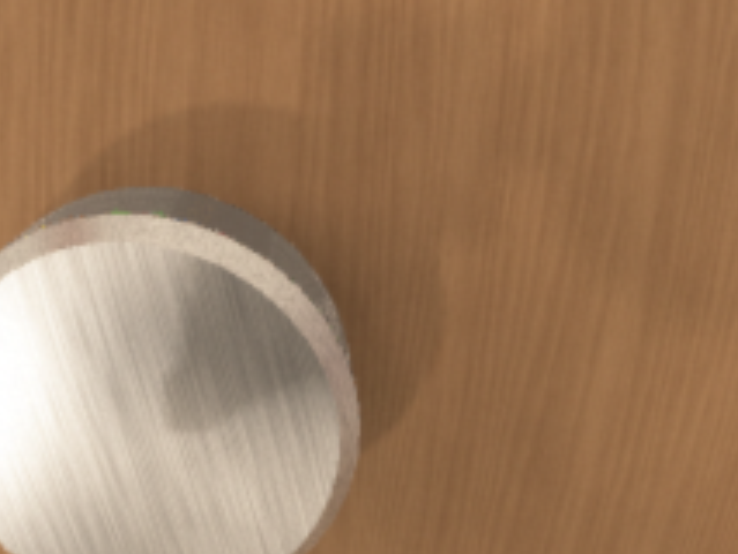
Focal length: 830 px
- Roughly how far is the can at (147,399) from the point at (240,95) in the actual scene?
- 6.4 centimeters
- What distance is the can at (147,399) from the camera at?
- 14.4 centimeters
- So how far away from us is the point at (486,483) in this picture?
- 19.6 centimeters
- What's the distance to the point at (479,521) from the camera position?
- 19.9 centimeters
